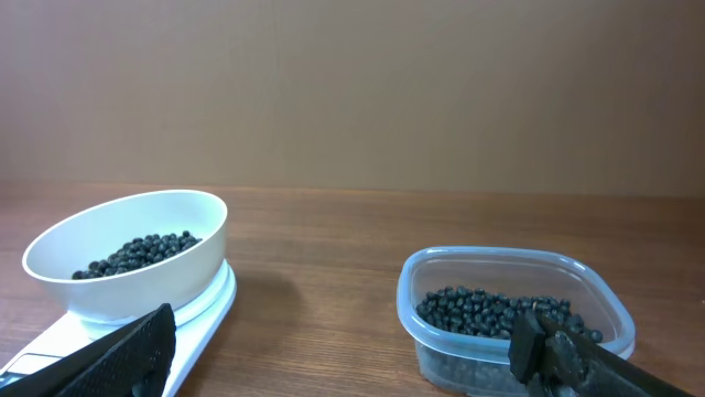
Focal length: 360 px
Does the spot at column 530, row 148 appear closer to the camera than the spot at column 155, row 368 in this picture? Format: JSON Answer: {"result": false}
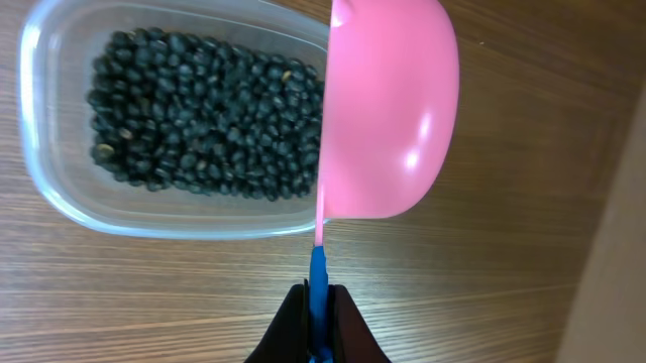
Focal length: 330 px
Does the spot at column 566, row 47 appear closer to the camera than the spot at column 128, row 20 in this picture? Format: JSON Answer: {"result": false}
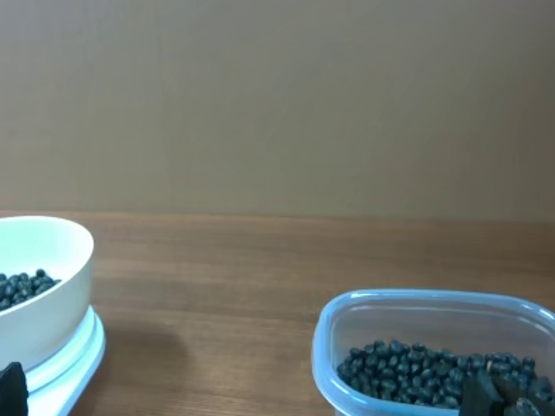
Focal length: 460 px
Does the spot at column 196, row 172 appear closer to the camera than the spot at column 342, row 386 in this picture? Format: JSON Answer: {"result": false}
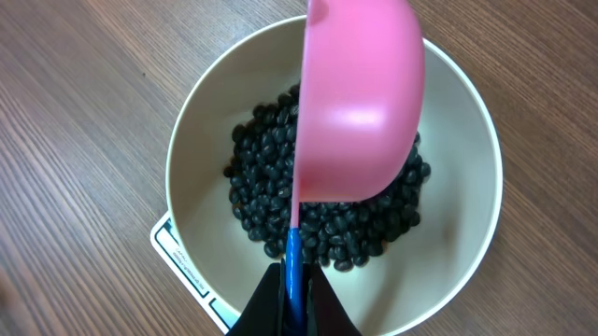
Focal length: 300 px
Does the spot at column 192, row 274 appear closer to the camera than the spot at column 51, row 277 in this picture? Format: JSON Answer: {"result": true}
